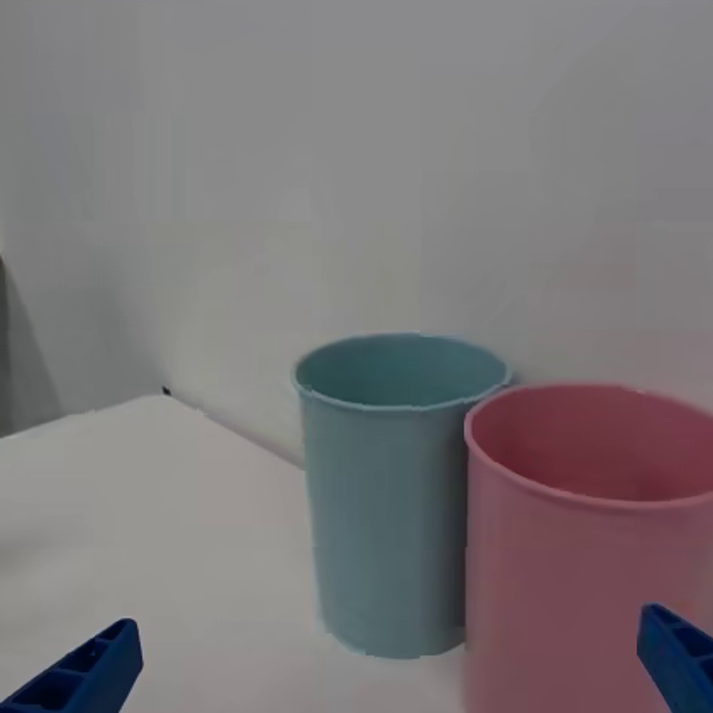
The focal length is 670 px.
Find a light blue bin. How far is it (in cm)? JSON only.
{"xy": [385, 456], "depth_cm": 44.9}
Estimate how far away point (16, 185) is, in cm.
128.8
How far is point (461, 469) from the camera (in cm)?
46.5
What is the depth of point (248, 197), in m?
0.74
